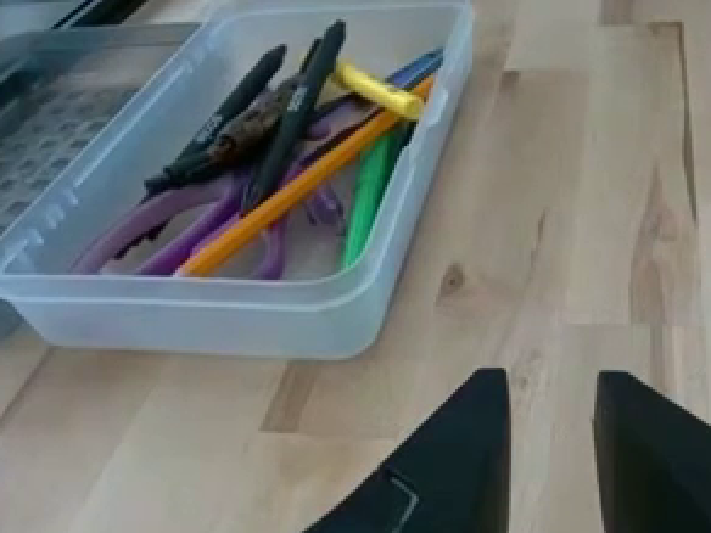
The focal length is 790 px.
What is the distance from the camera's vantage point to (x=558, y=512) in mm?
198

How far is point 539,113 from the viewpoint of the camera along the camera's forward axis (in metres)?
0.345

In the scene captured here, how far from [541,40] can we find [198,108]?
0.174 m

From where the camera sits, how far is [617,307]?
246mm

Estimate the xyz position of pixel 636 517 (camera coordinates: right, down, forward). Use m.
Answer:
(0.030, 0.027, 0.081)

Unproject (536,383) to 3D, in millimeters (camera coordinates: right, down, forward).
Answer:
(55, 35, 232)

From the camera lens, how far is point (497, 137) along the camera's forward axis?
0.338 metres

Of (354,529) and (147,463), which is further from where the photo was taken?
(147,463)

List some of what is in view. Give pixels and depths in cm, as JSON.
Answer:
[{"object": "school supplies", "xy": [273, 154], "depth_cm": 31.3}]

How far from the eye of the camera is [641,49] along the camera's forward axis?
1.202 ft

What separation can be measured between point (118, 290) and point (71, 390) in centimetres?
4.3

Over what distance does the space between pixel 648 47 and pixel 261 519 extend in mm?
283

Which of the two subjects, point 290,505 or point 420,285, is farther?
point 420,285

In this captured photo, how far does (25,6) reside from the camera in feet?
10.414

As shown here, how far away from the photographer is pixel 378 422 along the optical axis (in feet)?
0.776

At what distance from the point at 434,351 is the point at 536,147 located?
4.66 inches

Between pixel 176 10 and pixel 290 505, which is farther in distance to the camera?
pixel 176 10

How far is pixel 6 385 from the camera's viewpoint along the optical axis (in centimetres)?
29.3
